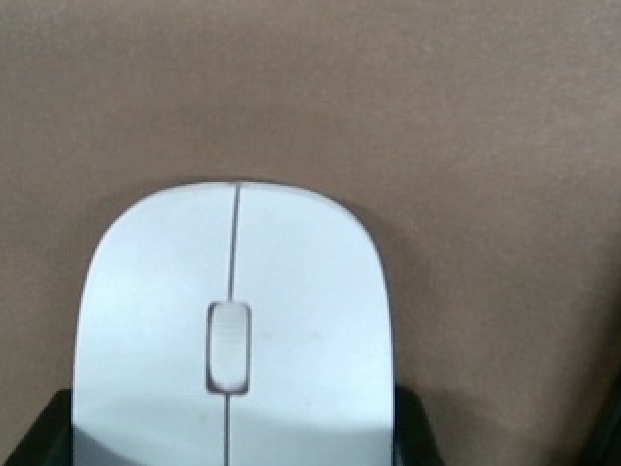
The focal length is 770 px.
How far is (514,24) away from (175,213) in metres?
0.069

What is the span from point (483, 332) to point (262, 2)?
0.240 ft

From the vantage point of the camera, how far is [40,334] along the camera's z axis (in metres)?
0.153

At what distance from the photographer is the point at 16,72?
143mm

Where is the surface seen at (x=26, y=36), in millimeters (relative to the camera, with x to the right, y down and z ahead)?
(-54, -37, 141)

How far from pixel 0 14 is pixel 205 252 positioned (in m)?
0.060

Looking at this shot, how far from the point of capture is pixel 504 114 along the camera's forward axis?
0.452 ft

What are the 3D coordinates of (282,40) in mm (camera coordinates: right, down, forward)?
(-5, -35, 138)

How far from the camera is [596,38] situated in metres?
0.134

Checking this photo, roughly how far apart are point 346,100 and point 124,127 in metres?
0.042

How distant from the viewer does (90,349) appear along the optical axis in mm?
139

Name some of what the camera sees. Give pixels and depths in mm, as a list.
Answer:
- white mouse [233,385]: 139 mm

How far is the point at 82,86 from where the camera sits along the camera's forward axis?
0.142 m

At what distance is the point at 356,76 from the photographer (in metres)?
0.138

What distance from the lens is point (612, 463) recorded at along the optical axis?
14.2 centimetres
